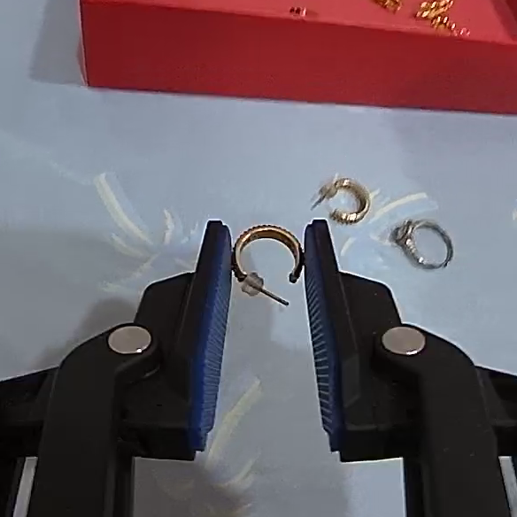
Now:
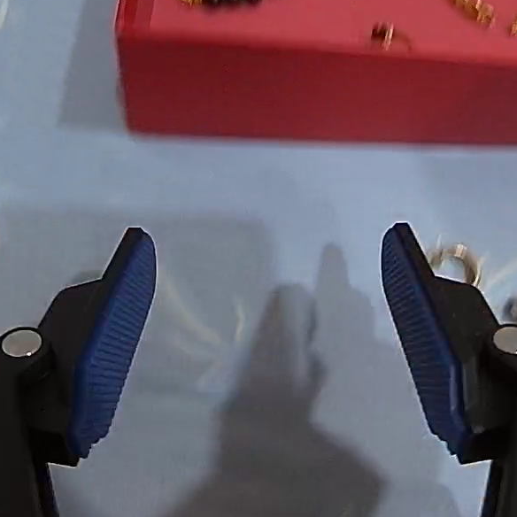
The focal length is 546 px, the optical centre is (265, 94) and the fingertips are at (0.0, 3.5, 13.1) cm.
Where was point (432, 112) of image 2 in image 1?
[344, 77]
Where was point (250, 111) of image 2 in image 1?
[185, 67]
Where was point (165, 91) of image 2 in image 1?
[119, 53]
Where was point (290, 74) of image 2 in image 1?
[224, 42]
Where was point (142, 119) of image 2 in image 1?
[98, 76]
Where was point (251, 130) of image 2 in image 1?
[187, 85]
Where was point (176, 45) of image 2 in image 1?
[130, 10]
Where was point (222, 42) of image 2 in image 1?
[168, 7]
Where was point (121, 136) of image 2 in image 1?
[82, 88]
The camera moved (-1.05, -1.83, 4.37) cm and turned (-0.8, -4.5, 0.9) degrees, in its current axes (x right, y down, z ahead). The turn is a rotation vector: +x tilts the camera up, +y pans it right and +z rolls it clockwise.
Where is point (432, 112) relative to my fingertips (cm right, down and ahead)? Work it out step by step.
Same point in image 1: (344, 77)
Lens distortion: too large to triangulate
Depth by eye: about 17.1 cm
Right of the camera: about 5.4 cm
Down from the camera: about 0.6 cm
From the fingertips = (right, down, depth) - fingertips = (5.4, 0.6, 17.1) - (0.0, 3.5, 13.1) = (5.4, -2.9, 4.0) cm
Between the fingers? no
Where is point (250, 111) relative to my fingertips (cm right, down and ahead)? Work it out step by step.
Same point in image 1: (185, 67)
Lens distortion: small
Without the rotation = (185, 67) rotated by (0.8, 4.5, -0.9) degrees = (228, 61)
Disparity in y = 61 - 111 = -50 px
Pixels from centre = 61 - 94 = -33 px
Depth = (focal length * move down - pixels from centre * move ahead) / disparity = (546 * (-1.83) - (-33) * 4.37) / (-50) = (-999.18 - (-144.21)) / (-50) = -854.97 / (-50) = 17.1 cm
Right of the camera = (x - centre x) * depth / focal length = (250 - 265) * 17.1 / 546 = -0.5 cm
Down from the camera = (y - centre y) * depth / focal length = (111 - 94) * 17.1 / 546 = 0.5 cm
From the fingertips = (right, down, depth) - fingertips = (-0.5, 0.5, 17.1) - (0.0, 3.5, 13.1) = (-0.5, -3.0, 4.0) cm
Between the fingers? no
